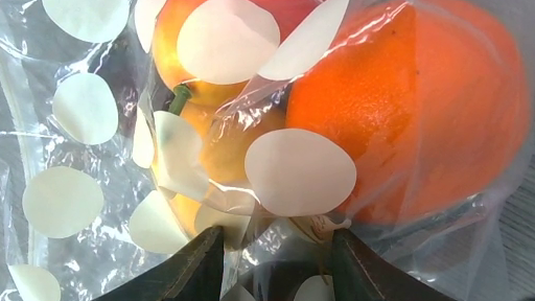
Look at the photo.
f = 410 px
Query: Taking the orange fruit located at (x=424, y=110) as the reference point, is the zip-top bag located at (x=78, y=141) to the right or to the left in the picture?
A. left
B. right
Result: A. left
Query: is the orange fruit located at (x=424, y=110) farther from the camera than the zip-top bag located at (x=78, y=141) or closer? choose one please
A. closer
B. farther
Result: A. closer
